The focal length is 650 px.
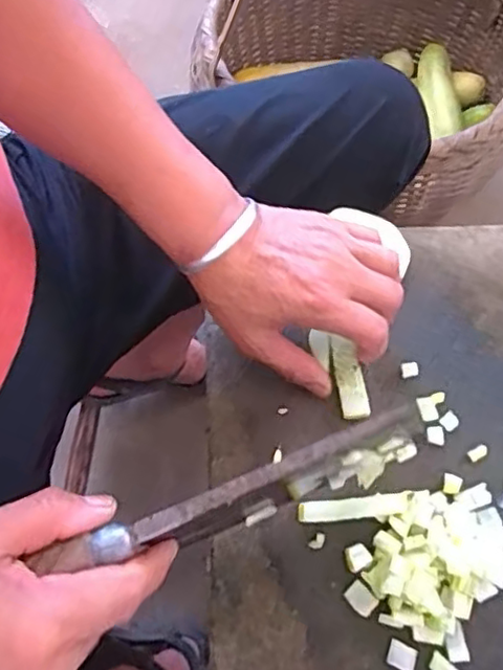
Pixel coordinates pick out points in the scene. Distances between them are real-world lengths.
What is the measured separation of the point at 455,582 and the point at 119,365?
0.422m

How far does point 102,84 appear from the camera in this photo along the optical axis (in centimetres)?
35.5

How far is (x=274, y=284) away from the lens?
1.248 ft

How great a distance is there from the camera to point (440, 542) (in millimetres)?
397

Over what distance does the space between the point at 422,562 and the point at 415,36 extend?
757 mm

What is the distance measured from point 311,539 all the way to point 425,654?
82mm

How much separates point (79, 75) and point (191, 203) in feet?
0.317

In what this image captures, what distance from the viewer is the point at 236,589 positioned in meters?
0.400

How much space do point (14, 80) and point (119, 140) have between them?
66 mm

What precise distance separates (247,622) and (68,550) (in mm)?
130

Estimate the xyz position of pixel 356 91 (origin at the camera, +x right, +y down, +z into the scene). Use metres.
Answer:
(0.083, -0.194, 0.476)

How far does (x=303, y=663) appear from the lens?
0.391 meters

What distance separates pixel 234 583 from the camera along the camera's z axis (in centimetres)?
40.1

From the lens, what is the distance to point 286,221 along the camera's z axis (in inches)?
15.67

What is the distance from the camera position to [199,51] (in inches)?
26.57

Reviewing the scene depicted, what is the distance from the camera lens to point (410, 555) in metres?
0.394

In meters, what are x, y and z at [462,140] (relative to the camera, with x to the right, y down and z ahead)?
(0.214, -0.199, 0.614)

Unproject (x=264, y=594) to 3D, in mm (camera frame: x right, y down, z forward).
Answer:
(9, 138, 400)
